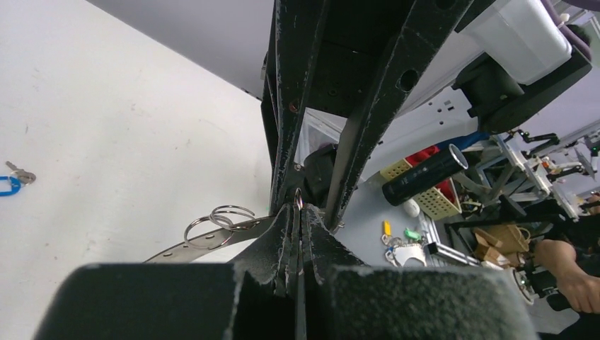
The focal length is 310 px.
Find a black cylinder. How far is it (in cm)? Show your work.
Position in the image: (446, 163)
Edges: (384, 196), (462, 154)
Apparent size = √((462 - 384)² + (196 - 154)²) = 89 px
Real size ≈ 21.5 cm
Depth = focal length · real size / apparent size = 310 · 21.5 / 89 = 74.9 cm
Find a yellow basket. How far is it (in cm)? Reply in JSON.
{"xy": [436, 205], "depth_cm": 90.9}
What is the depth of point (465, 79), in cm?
41.5
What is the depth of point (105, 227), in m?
0.358
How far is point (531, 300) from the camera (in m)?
0.878
